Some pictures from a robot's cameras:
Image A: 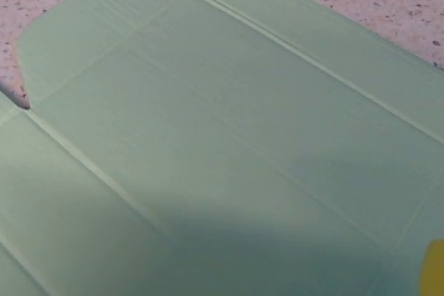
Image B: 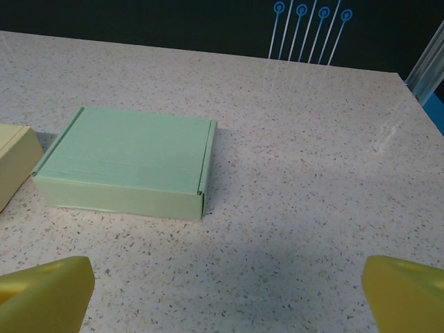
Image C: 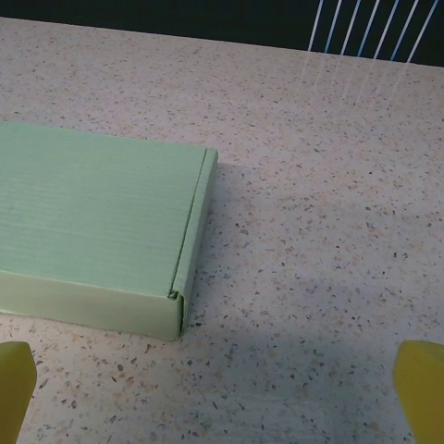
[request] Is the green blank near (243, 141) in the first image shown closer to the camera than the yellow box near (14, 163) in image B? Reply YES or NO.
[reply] YES
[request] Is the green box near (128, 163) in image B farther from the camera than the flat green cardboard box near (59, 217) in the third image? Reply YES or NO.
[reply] YES
